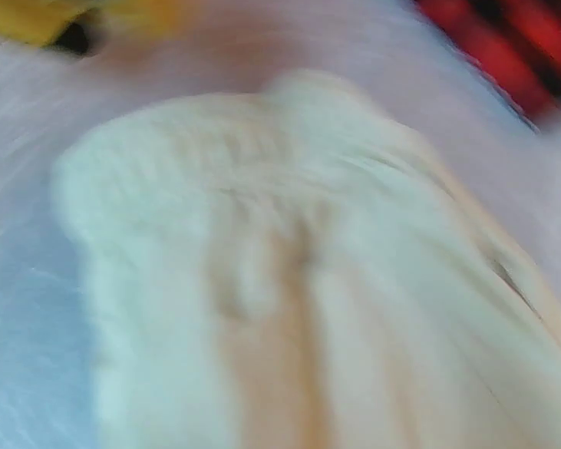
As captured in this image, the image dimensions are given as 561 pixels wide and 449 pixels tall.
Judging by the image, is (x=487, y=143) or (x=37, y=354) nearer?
(x=37, y=354)

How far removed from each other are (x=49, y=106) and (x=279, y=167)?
0.138m

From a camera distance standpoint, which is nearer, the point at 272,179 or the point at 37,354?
the point at 37,354

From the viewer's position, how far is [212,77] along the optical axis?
309 millimetres

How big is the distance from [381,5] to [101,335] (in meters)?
0.352

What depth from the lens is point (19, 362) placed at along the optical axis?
19.5 centimetres

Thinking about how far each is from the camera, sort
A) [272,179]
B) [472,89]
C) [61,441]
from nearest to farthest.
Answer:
[61,441] → [272,179] → [472,89]

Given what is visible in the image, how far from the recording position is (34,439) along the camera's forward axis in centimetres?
18.1

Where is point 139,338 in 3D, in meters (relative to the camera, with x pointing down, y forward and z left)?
(0.048, 0.210, 0.060)

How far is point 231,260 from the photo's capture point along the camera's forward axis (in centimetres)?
23.2

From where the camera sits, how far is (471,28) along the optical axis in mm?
346

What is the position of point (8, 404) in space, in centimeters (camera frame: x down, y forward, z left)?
(7.4, 18.5, 11.4)

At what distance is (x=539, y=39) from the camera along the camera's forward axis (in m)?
0.332

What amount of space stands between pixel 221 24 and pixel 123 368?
0.243m

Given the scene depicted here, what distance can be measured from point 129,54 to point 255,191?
135mm

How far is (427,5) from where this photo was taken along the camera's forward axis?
1.206 feet

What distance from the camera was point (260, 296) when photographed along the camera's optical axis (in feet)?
0.740
